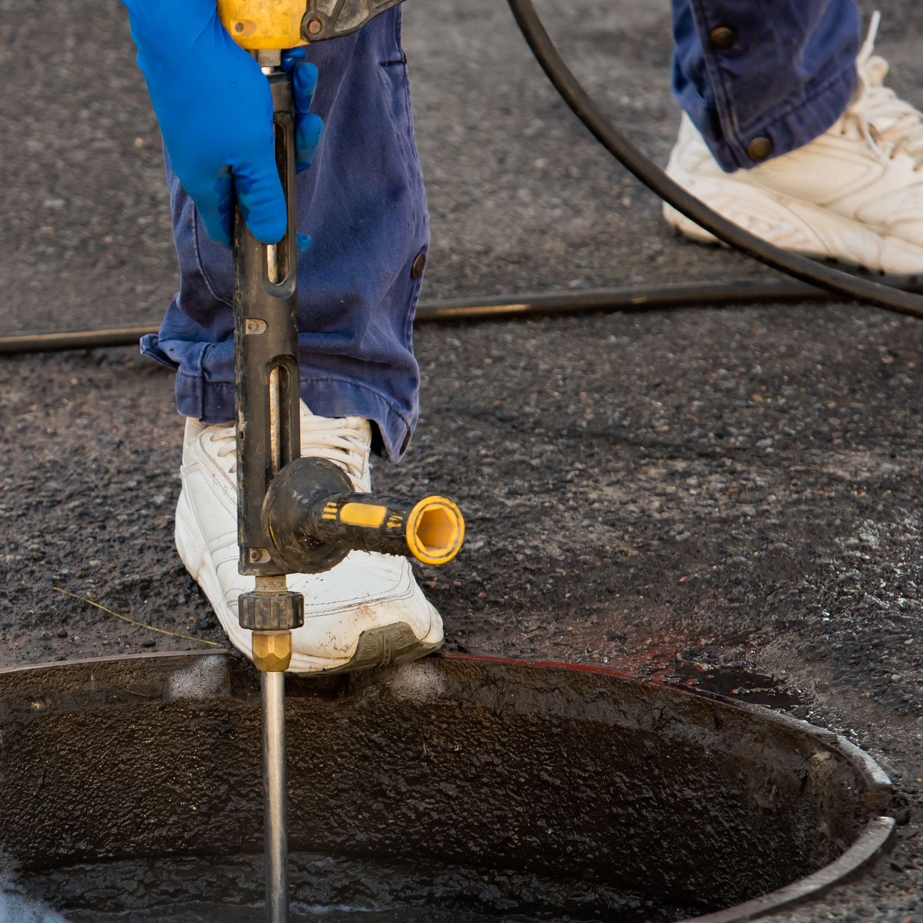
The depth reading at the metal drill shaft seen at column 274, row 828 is 101.5 cm.
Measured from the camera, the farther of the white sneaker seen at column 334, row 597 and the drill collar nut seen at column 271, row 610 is the white sneaker.
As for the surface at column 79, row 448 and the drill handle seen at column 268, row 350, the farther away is the surface at column 79, row 448.
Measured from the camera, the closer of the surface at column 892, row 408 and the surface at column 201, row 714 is the surface at column 201, row 714.
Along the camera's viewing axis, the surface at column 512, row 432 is 142.9 cm out.
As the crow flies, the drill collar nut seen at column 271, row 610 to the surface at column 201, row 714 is 21.7 cm.
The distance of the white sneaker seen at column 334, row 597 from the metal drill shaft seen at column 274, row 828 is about 16.7 cm.
